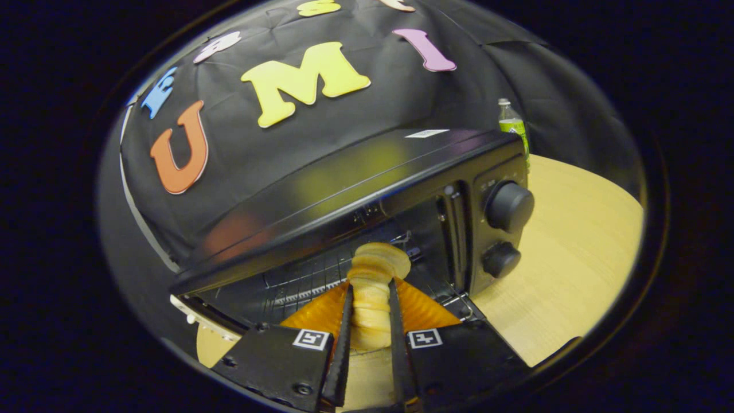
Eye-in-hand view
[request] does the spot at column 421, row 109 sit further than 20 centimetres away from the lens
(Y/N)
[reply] Y.
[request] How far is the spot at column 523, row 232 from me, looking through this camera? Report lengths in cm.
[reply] I'd say 21.0 centimetres.
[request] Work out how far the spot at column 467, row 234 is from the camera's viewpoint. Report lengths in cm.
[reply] The camera is 11.2 centimetres from the spot at column 467, row 234.
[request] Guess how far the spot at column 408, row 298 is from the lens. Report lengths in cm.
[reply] Estimated at 10.7 centimetres.
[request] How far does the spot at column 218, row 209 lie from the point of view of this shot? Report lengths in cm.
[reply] Somewhere near 41.9 centimetres.
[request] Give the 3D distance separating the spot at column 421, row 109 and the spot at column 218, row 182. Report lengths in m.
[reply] My estimate is 0.647 metres.
